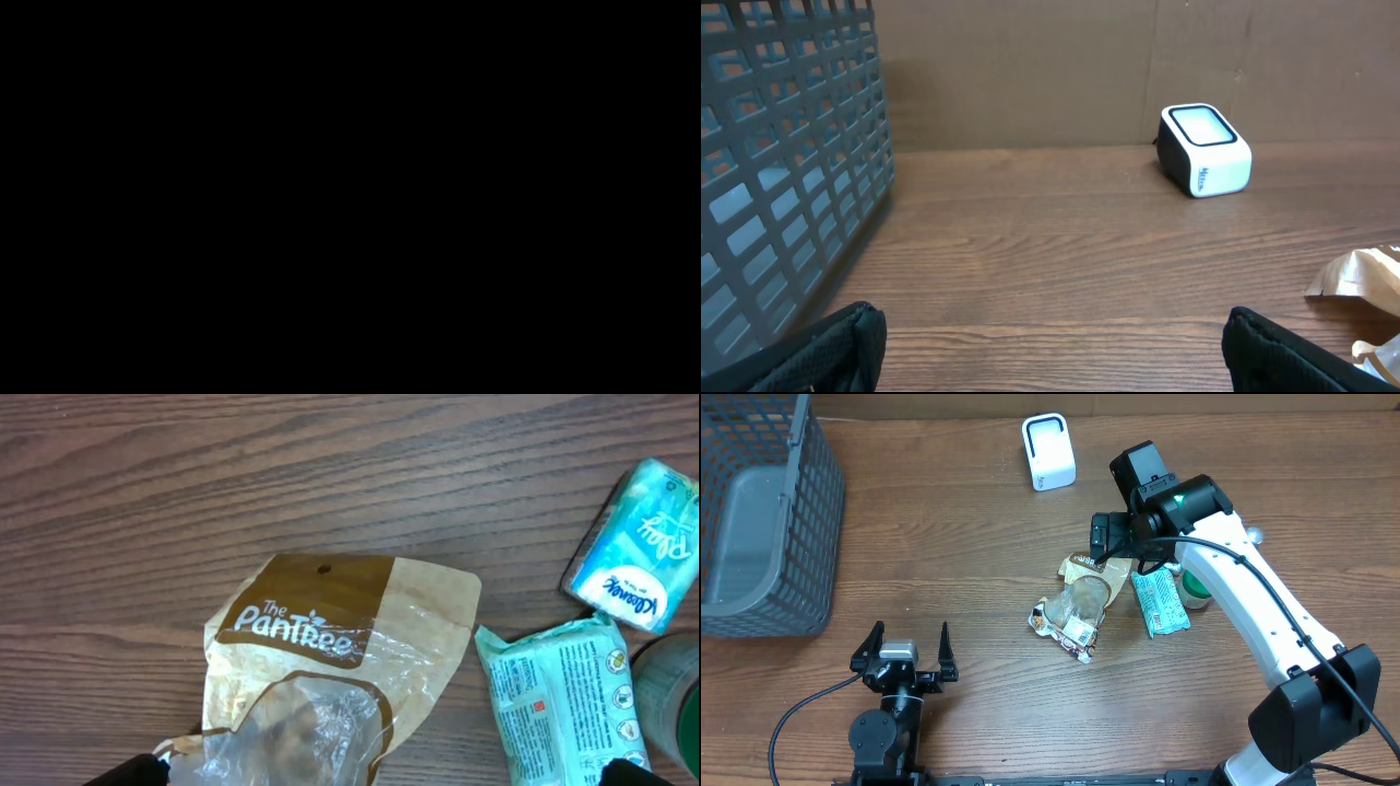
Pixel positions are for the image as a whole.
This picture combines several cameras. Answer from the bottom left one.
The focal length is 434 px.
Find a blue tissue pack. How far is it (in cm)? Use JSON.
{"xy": [651, 542], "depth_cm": 21.0}
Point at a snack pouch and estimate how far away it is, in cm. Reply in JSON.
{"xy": [320, 697], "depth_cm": 21.7}
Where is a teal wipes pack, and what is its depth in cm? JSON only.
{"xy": [557, 716], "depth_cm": 22.7}
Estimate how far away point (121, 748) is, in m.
0.285
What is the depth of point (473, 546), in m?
0.246
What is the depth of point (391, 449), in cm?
24.4
